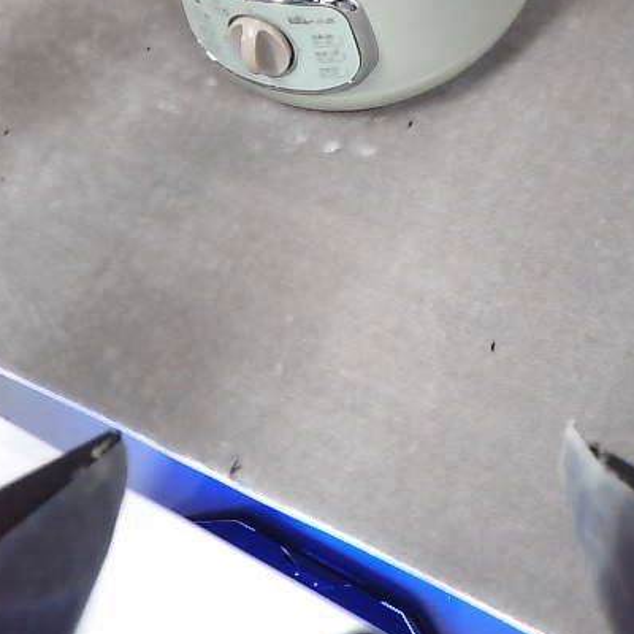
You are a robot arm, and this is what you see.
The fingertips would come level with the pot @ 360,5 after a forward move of 305 mm.
